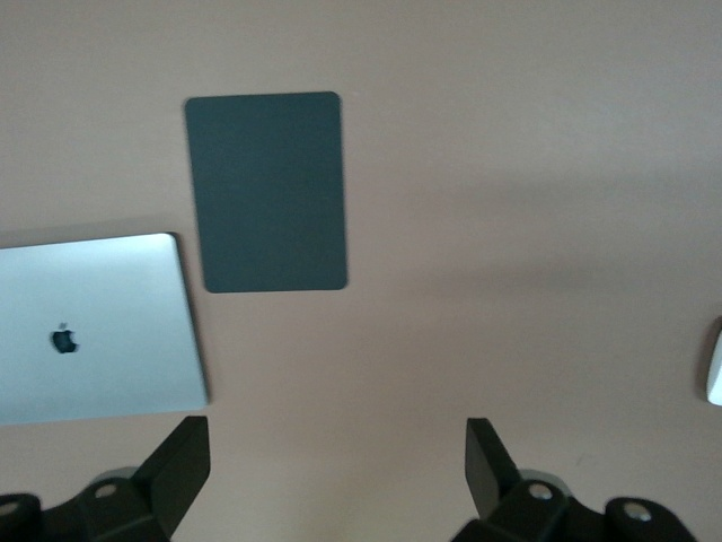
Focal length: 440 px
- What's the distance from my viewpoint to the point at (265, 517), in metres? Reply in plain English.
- The camera sees the point at (265, 517) at a depth of 0.56 metres.
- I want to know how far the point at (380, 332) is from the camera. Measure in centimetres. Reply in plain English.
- Seen from the camera, the point at (380, 332) lies at a depth of 50 centimetres.
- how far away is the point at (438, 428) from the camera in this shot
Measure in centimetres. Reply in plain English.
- The camera is separated from the point at (438, 428) by 53 centimetres.
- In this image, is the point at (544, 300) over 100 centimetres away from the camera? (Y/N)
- N
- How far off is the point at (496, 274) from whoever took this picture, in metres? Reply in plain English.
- The camera sees the point at (496, 274) at a depth of 0.49 metres.
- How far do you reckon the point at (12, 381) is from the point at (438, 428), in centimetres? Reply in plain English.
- A string stretched from the point at (12, 381) to the point at (438, 428) would measure 51 centimetres.
